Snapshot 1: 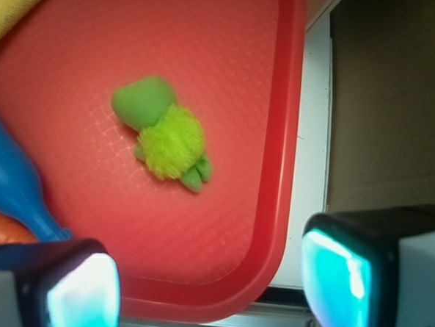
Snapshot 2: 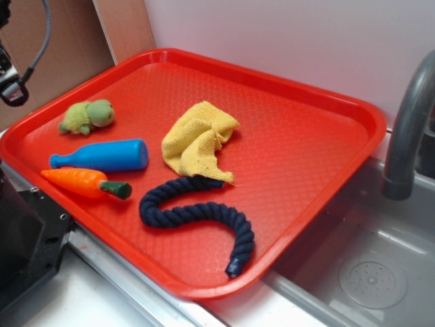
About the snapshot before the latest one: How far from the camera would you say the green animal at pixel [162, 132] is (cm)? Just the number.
13.0
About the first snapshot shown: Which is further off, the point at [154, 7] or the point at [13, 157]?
point at [154, 7]
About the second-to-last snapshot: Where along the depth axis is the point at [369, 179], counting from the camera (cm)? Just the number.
16.6
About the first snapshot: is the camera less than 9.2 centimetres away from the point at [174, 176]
no
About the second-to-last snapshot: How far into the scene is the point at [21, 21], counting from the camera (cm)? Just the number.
14.8
